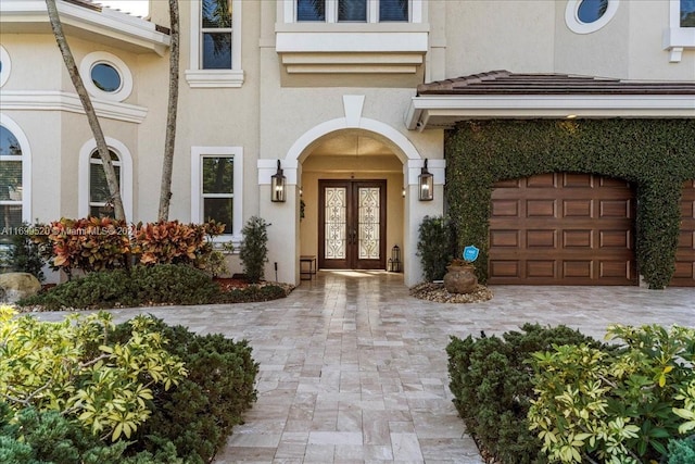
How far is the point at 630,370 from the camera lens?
6.59 ft

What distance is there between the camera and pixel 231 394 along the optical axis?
2799 millimetres

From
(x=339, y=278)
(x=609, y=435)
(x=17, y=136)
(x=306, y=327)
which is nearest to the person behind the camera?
(x=609, y=435)

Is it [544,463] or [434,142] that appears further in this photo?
[434,142]

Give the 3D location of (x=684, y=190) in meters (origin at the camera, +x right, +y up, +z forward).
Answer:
(7.14, 0.87, 8.82)

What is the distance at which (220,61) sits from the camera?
961 cm

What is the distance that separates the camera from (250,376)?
3039 millimetres

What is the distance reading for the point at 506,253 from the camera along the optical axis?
29.9 ft

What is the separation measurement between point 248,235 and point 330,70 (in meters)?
3.94

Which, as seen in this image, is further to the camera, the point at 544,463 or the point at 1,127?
the point at 1,127

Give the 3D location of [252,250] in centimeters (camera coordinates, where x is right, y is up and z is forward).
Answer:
(-202, -39, 885)

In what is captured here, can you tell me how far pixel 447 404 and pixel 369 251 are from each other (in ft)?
33.1

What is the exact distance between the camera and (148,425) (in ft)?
7.46

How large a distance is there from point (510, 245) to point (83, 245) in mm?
8354

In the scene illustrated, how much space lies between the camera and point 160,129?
959 centimetres

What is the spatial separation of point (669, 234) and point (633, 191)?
1.10 metres

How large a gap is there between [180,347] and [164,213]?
18.8 feet

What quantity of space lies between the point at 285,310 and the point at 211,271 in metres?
2.79

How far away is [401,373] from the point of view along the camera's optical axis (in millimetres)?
3938

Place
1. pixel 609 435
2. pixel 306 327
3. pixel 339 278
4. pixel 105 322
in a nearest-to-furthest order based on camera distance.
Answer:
1. pixel 609 435
2. pixel 105 322
3. pixel 306 327
4. pixel 339 278

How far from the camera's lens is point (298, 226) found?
32.1 feet

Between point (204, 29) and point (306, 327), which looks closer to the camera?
point (306, 327)

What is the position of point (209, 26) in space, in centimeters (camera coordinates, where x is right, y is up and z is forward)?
(-318, 471, 956)
